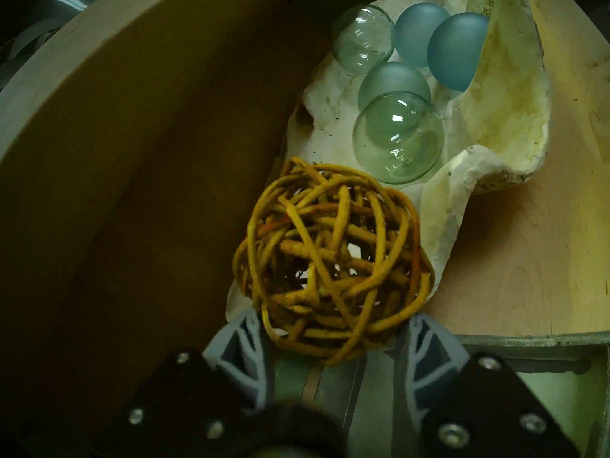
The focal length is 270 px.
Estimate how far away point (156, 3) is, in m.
0.111
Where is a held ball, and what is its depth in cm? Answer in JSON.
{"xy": [329, 263], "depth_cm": 9.2}
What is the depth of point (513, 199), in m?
0.270
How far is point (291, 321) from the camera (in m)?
0.096
